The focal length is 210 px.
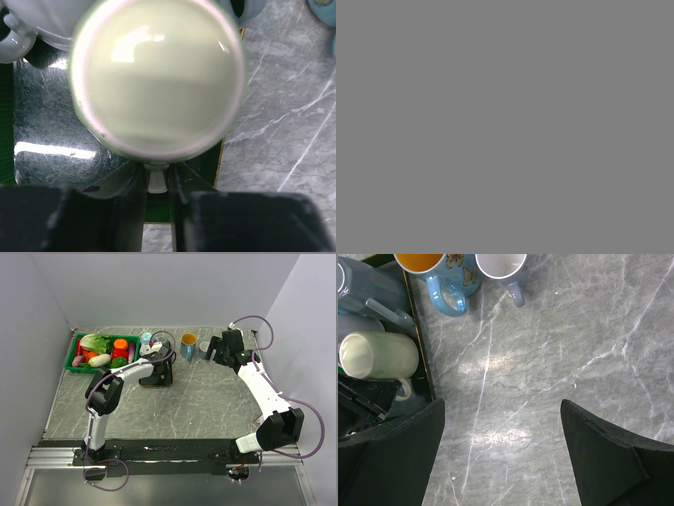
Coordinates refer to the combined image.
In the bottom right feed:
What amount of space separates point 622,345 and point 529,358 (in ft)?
0.476

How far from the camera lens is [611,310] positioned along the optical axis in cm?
31.5

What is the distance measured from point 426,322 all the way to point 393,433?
1.147 ft

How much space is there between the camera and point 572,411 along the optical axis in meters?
0.123

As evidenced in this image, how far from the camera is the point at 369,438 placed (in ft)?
0.257

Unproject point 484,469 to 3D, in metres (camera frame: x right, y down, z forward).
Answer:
(-0.048, 0.171, 0.386)

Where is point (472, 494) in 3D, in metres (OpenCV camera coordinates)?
(-0.073, 0.225, 0.396)

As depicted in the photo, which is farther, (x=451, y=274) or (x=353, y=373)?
(x=353, y=373)

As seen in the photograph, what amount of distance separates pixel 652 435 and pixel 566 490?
16.4cm

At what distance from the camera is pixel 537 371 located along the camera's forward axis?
34.9cm

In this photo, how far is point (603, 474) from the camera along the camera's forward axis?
8.3 cm

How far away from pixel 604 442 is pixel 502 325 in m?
0.305

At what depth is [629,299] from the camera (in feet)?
1.013

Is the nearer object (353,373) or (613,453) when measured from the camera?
(613,453)

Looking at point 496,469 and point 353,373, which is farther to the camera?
point 496,469

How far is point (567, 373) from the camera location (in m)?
0.338

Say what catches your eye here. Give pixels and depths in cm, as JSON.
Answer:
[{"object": "small grey mug", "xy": [500, 267], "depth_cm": 32.8}, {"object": "blue butterfly mug", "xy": [440, 275], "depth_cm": 26.8}]

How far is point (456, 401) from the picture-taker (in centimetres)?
38.9
